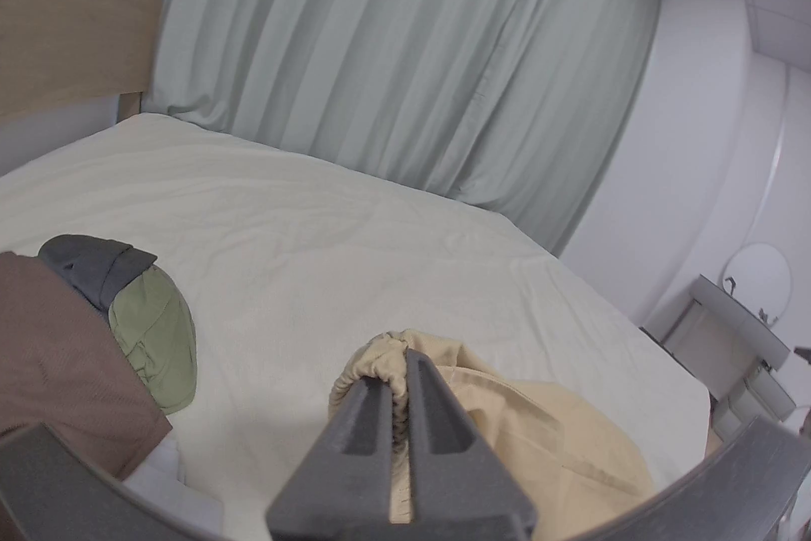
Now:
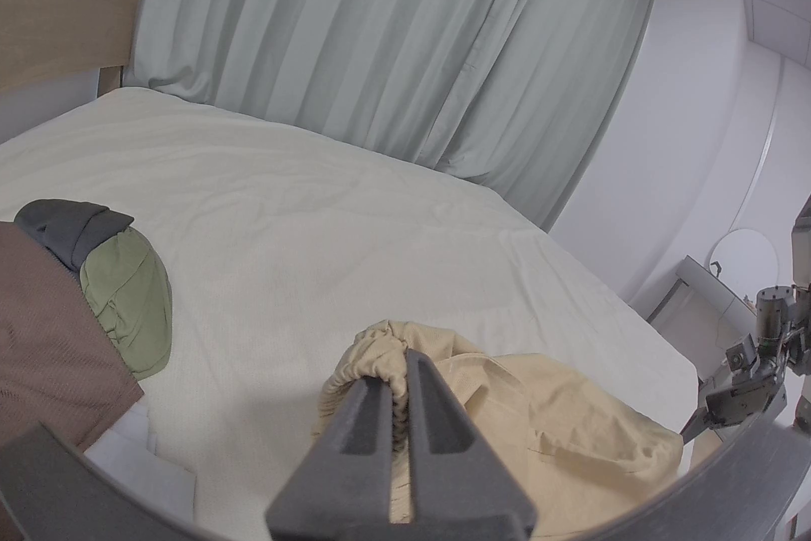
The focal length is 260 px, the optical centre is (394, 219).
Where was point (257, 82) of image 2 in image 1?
[273, 112]
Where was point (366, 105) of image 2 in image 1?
[379, 134]
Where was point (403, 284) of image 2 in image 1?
[415, 320]
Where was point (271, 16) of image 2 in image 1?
[287, 48]
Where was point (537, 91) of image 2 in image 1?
[546, 116]
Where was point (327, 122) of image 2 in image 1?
[341, 150]
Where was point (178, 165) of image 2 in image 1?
[198, 199]
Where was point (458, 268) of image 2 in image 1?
[469, 302]
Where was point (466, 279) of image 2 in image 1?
[476, 313]
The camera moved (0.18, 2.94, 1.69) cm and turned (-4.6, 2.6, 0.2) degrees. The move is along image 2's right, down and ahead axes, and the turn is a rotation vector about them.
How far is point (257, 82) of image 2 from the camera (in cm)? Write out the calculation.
Match in image 1: (273, 112)
Lens distortion: too large to triangulate
Depth by eye ≈ 90.0 cm
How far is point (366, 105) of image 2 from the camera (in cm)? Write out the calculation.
Match in image 1: (379, 134)
Lens distortion: small
Corrected for the turn = (379, 134) rotated by (4.6, -2.6, -0.2) degrees = (366, 110)
Parallax in y = 110 − 105 = 5 px, too small to triangulate
Depth by eye ≈ 110.4 cm
